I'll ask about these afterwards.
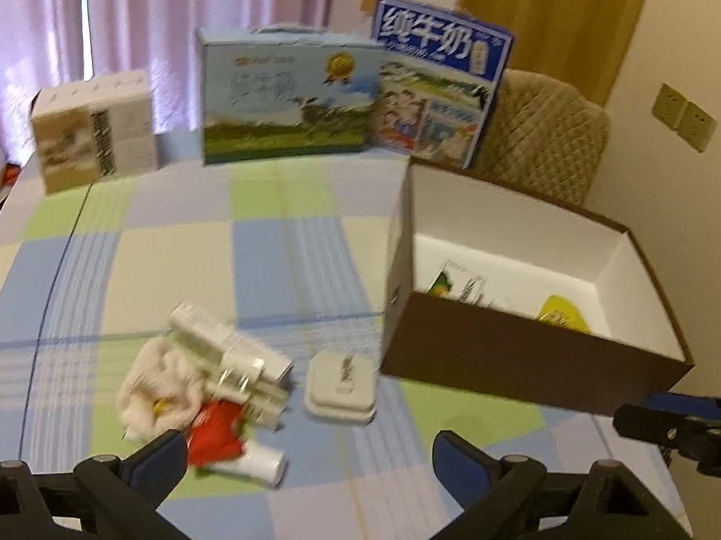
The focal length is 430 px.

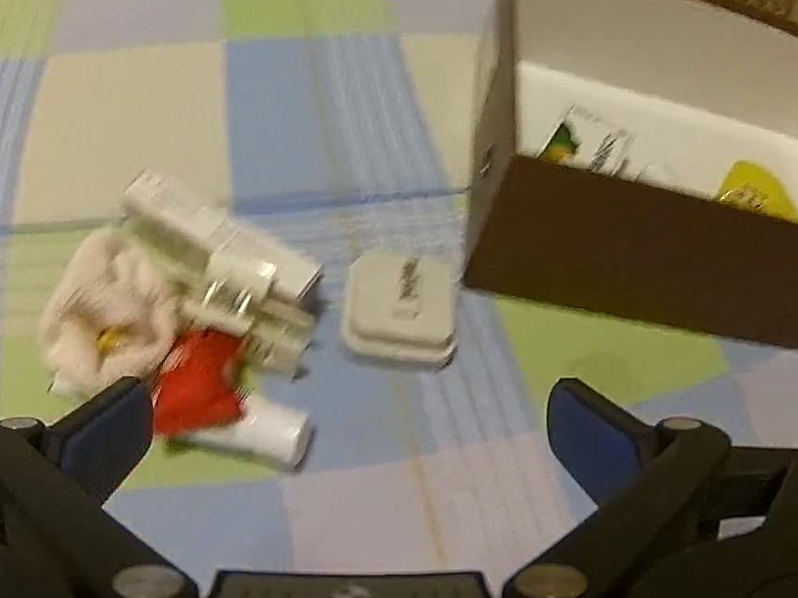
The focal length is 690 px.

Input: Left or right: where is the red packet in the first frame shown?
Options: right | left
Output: left
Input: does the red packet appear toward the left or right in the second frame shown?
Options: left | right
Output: left
